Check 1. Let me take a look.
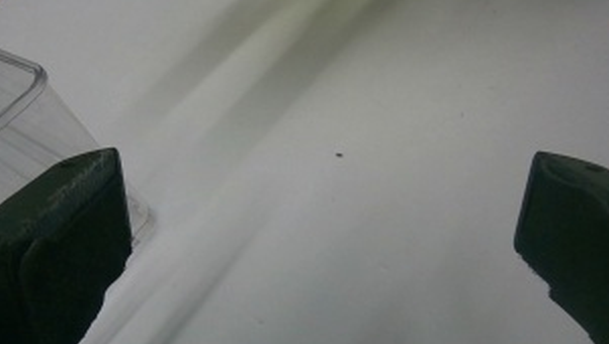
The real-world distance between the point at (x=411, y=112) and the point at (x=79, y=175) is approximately 14.8 cm.
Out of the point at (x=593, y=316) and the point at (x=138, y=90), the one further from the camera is the point at (x=138, y=90).
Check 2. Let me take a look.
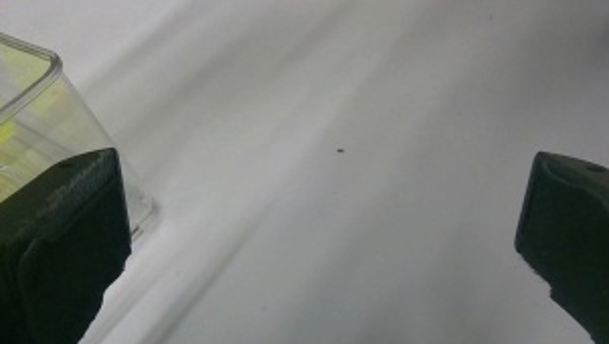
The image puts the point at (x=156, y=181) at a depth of 20.4 cm.
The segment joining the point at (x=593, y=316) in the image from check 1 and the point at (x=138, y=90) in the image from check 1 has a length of 24.0 cm.
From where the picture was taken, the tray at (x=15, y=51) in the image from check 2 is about 15.1 cm away.
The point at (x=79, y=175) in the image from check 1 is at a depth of 8.1 cm.
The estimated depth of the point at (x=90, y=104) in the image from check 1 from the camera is 25.4 cm.
